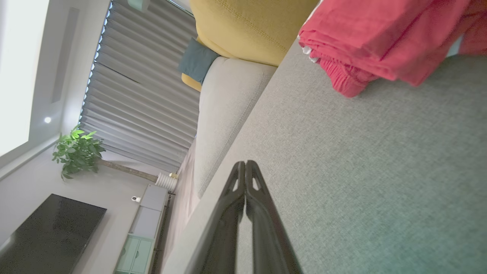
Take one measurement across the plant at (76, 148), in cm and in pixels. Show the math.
Real size ~ 65.7 cm
Edges: (69, 134), (88, 171)
Apparent size = sqrt((88 - 69)**2 + (171 - 134)**2) = 42 px
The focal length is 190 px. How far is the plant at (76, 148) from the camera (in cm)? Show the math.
Distance = focal length * real size / apparent size = 190 * 65.7 / 42 = 297.2 cm
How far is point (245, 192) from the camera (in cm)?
8.1
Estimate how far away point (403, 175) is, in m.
0.116
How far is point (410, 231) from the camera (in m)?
0.104
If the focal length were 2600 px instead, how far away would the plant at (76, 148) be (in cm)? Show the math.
Distance = focal length * real size / apparent size = 2600 * 65.7 / 42 = 4067.1 cm
